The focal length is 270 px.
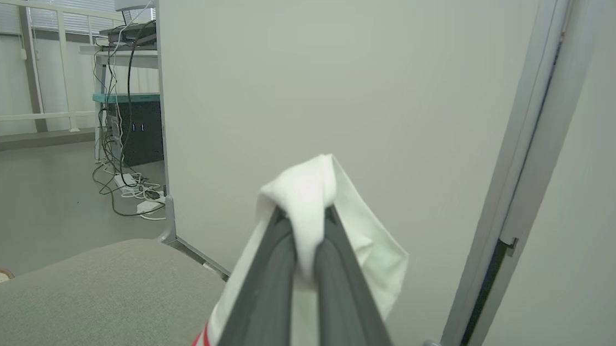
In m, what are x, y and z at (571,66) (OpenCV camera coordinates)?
(0.338, -0.136, 0.328)

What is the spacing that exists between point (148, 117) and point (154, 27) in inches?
39.07

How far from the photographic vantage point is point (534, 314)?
1.335 feet

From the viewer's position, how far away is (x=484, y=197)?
0.42 metres

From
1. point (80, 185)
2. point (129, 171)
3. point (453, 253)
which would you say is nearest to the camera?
point (453, 253)

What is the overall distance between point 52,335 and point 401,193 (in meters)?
0.55

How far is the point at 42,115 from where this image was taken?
7.519 ft

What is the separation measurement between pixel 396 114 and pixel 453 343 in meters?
0.44

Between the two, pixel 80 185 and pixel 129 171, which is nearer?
pixel 80 185

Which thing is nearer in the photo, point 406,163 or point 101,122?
point 406,163

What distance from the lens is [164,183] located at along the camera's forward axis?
1669 mm

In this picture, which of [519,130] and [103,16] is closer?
[519,130]

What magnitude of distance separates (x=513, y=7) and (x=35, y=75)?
3292 millimetres

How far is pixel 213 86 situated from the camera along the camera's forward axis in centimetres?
73.9

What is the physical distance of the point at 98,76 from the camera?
1.75 metres

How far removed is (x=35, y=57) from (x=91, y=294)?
9.656 feet

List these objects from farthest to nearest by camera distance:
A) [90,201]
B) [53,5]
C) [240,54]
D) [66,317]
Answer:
[53,5], [90,201], [240,54], [66,317]

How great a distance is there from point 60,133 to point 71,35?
890 millimetres

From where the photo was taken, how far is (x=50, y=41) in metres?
2.22

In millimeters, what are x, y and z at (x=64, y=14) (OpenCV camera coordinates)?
(-2137, -1388, 2218)

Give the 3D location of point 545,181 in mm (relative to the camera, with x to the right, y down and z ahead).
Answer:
(333, 12, 369)

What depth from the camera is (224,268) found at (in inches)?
35.31

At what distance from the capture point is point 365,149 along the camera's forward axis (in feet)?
1.69
